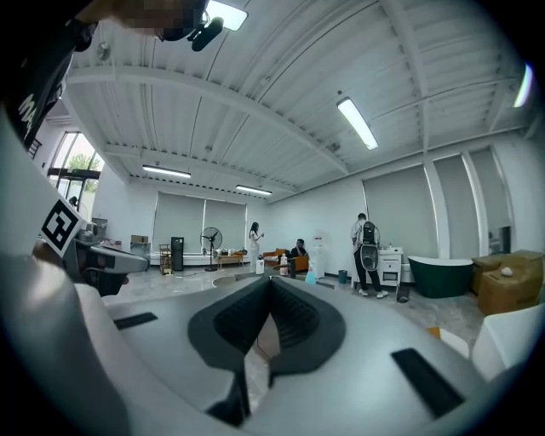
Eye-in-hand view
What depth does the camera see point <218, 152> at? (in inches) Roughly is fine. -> 94 in.
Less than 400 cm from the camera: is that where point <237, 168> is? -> Yes.
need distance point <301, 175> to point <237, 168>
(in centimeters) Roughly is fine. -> 178 cm.
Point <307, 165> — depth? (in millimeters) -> 2969 mm.
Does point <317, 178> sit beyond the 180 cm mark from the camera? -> Yes.
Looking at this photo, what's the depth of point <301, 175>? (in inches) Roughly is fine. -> 138 in.
